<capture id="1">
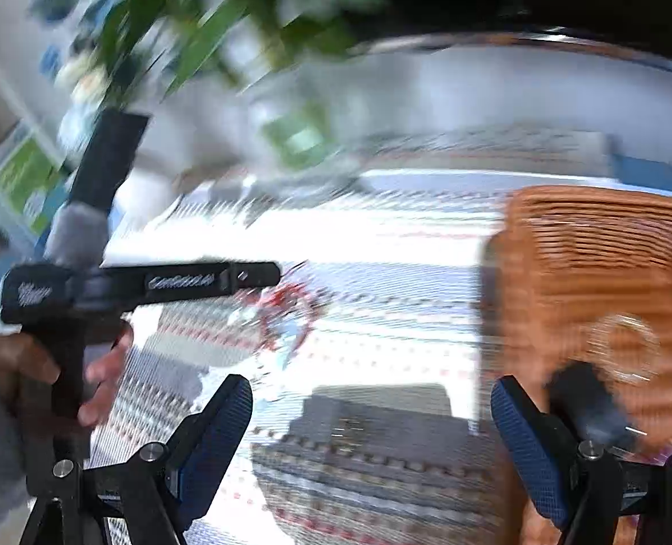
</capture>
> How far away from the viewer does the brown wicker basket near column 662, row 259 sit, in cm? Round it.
about 20 cm
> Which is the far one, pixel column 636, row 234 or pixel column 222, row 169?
pixel column 222, row 169
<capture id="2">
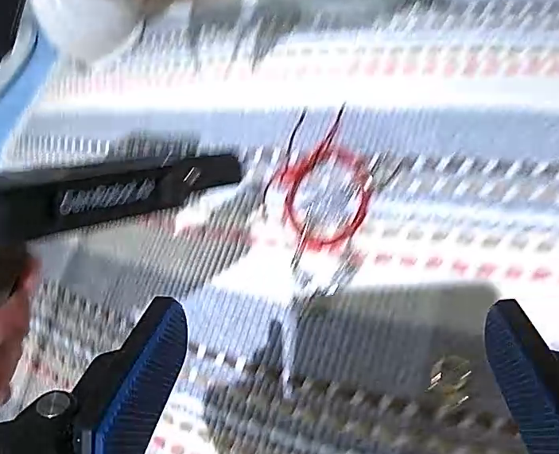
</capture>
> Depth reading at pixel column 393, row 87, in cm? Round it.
about 29 cm
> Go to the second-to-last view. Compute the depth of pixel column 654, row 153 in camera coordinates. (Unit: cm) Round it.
about 27 cm
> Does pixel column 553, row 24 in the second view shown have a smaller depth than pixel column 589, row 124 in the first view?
yes
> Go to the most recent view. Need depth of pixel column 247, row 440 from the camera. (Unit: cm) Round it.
about 23 cm
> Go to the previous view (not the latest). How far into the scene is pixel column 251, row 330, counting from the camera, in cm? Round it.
about 31 cm
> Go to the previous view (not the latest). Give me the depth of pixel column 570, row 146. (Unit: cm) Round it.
about 31 cm
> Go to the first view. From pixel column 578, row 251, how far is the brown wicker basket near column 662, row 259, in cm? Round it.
about 9 cm
